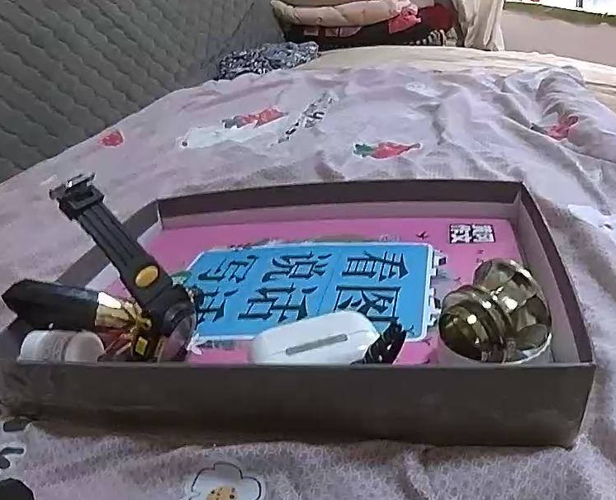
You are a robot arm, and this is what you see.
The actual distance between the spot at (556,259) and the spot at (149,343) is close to 20.9 centimeters.
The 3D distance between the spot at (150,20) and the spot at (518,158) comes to 105.9 centimeters.
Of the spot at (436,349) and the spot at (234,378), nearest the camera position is the spot at (234,378).
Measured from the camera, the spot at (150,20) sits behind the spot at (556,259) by 94.1 centimeters.
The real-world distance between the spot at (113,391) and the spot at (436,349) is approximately 15.4 centimeters.
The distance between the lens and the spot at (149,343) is 22.1 centimeters.
